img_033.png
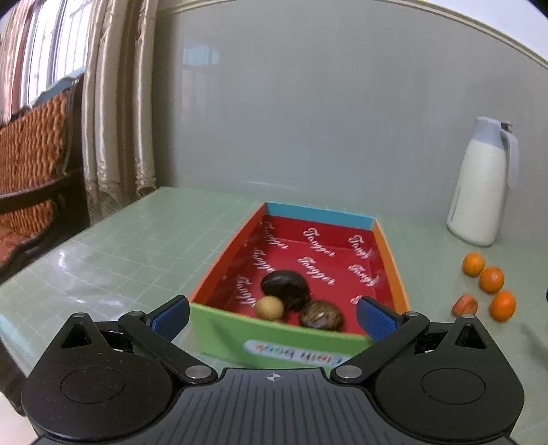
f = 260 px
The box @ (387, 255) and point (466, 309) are 12 centimetres apart.
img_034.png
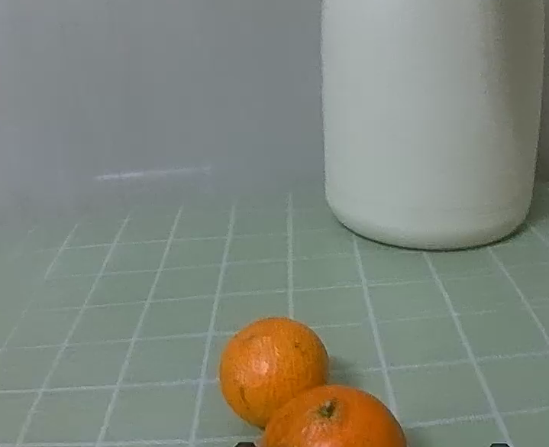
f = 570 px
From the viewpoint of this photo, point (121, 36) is 39 centimetres away.
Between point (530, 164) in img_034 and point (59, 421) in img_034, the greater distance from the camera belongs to point (530, 164) in img_034.
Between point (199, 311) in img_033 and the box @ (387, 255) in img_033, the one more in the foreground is point (199, 311) in img_033.
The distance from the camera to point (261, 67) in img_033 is 50 centimetres.
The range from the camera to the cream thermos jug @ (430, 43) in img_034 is 26 centimetres.
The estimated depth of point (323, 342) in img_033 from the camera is 15 centimetres.
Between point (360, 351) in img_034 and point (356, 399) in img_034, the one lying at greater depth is point (360, 351) in img_034.
